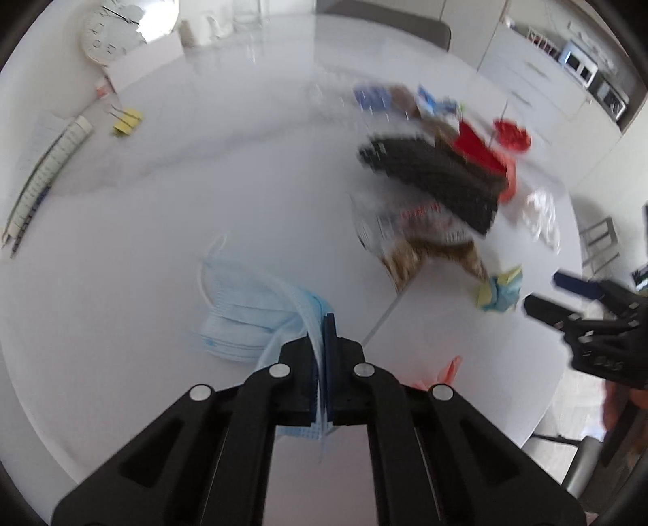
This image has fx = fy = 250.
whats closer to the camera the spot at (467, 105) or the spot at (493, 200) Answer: The spot at (493, 200).
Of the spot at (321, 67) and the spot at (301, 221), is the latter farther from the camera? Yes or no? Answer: No.
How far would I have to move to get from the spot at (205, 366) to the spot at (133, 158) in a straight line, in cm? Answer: 27.6 centimeters.
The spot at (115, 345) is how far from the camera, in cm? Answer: 15.5 centimeters.
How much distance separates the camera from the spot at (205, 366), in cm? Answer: 16.0 centimeters.
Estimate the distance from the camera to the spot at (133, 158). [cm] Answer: 23.5 centimeters.
